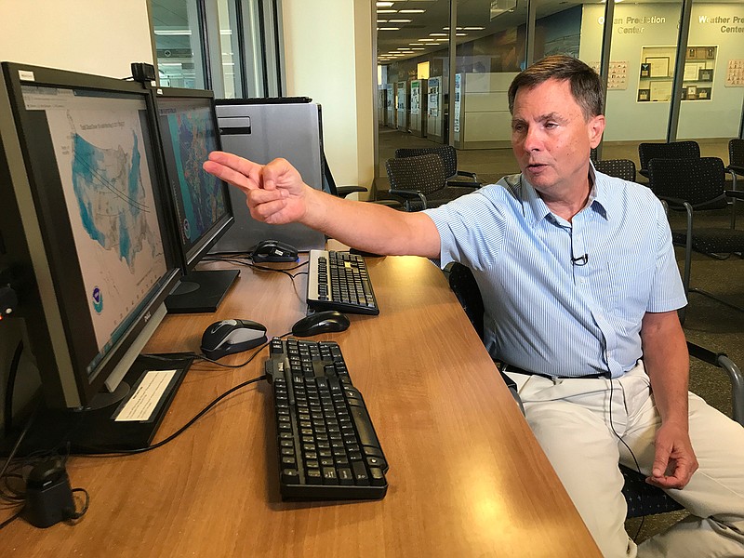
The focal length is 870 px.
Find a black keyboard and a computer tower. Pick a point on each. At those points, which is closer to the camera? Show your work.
Black keyboard: pixel (323, 425), depth ≈ 136.0 cm
Computer tower: pixel (267, 145), depth ≈ 235.2 cm
Compare the depths: 136.0 < 235.2
Closer: black keyboard
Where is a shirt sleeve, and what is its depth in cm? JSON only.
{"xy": [665, 270], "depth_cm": 189.5}
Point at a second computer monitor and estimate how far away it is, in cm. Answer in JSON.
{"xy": [193, 194], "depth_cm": 188.8}
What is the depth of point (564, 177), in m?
1.830
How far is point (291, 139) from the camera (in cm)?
235.8
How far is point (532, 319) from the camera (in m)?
1.870
